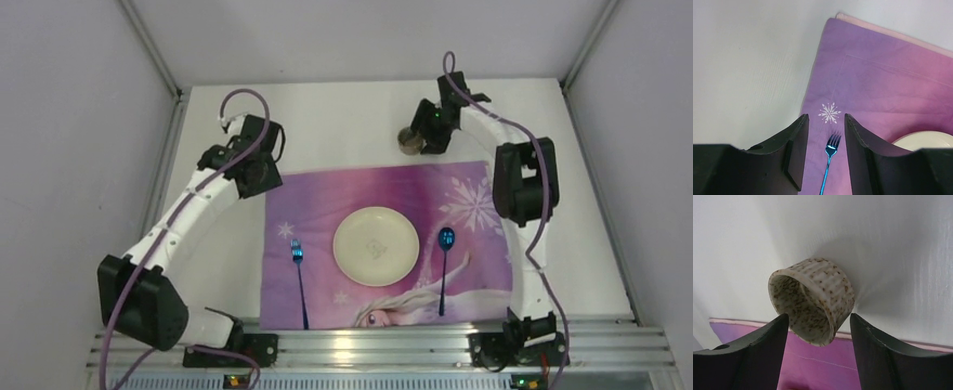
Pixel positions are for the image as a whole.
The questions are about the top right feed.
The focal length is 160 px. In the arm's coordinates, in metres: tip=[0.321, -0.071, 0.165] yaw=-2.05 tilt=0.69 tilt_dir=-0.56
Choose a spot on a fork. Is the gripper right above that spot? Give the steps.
Fork: pixel (830, 156)
Spot straight below the gripper: (821, 93)
Offset right in the image ~ 0.015 m
Offset up in the image ~ -0.132 m
Image right, in the arm's axes = (cos(yaw), sin(yaw)) = (cos(-2.05), sin(-2.05)) = (-0.461, -0.887)
Image up, in the arm's axes = (-sin(yaw), cos(yaw)) = (0.887, -0.461)
Move = offset right * image right + offset up * image up = 0.015 * (-0.461, -0.887) + (-0.132) * (0.887, -0.461) = (-0.124, 0.048) m
Target = tip + move = (0.321, -0.071) + (-0.124, 0.048) = (0.197, -0.023) m
Length of the move = sqrt((-0.124)**2 + 0.048**2) = 0.133 m
Lined up (within 0.02 m)? 0.133 >= 0.02, so no
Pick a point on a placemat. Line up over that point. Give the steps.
Placemat: pixel (876, 81)
Spot straight below the gripper: (821, 93)
Offset right in the image ~ 0.101 m
Offset up in the image ~ 0.021 m
Image right, in the arm's axes = (cos(yaw), sin(yaw)) = (cos(-2.05), sin(-2.05)) = (-0.461, -0.887)
Image up, in the arm's axes = (-sin(yaw), cos(yaw)) = (0.887, -0.461)
Move = offset right * image right + offset up * image up = 0.101 * (-0.461, -0.887) + 0.021 * (0.887, -0.461) = (-0.028, -0.099) m
Target = tip + move = (0.321, -0.071) + (-0.028, -0.099) = (0.293, -0.170) m
Length of the move = sqrt((-0.028)**2 + (-0.099)**2) = 0.103 m
Lined up before the move (within 0.02 m)? 0.103 >= 0.02, so no
